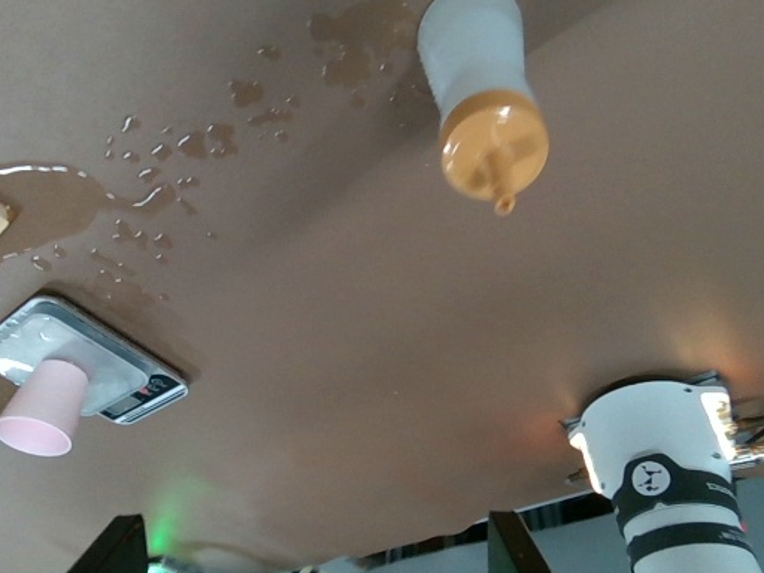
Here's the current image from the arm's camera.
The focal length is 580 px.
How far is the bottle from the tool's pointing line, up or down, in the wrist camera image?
12.8 centimetres up
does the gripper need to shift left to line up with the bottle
no
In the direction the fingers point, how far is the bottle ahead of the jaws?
13.2 centimetres
